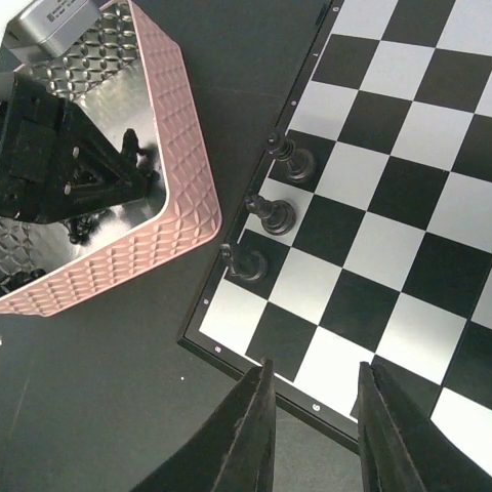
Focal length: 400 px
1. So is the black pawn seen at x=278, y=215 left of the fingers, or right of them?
left
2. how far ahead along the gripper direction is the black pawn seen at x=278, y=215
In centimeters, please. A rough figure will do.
13
